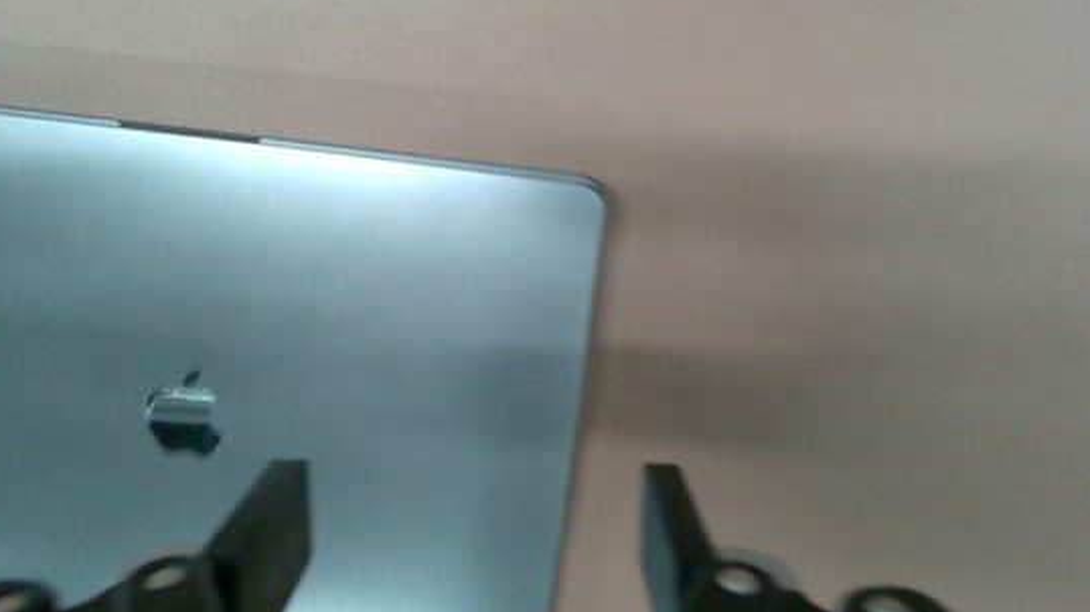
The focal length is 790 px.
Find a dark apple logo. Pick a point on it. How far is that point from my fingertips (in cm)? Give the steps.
Where the fingertips would meet: pixel (480, 497), depth: about 16.4 cm
Dark apple logo: pixel (177, 412), depth: about 30.4 cm
Forward = object depth - fingertip depth = 30.4 - 16.4 = 14.0 cm
Right of the fingertips: about -12.7 cm
Down from the fingertips: about 1.8 cm
Straight-line distance = sqrt(forward^2 + right^2 + down^2) = sqrt(14.0^2 + (-12.7)^2 + 1.8^2) = 19.0 cm
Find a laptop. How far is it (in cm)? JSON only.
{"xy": [132, 315], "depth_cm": 29.6}
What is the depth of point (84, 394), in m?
0.305
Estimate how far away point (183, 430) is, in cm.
30.5
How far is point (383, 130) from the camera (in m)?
0.285
